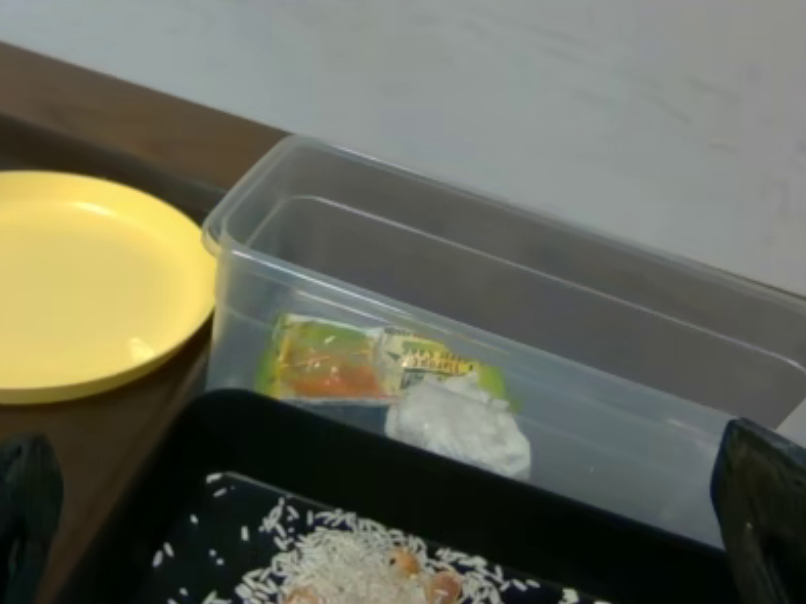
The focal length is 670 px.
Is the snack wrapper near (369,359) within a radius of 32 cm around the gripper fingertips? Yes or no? yes
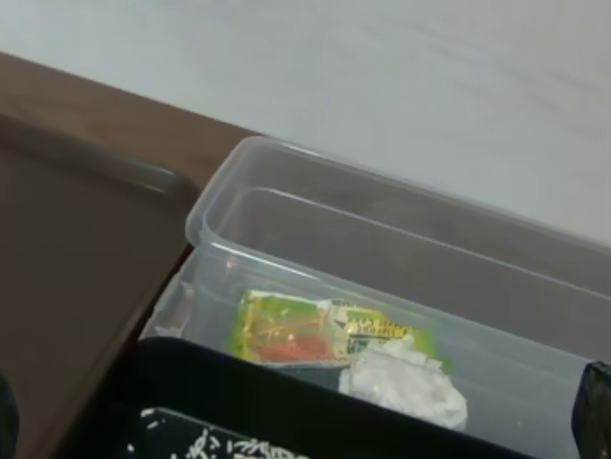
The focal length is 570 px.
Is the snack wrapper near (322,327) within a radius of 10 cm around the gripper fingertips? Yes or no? no
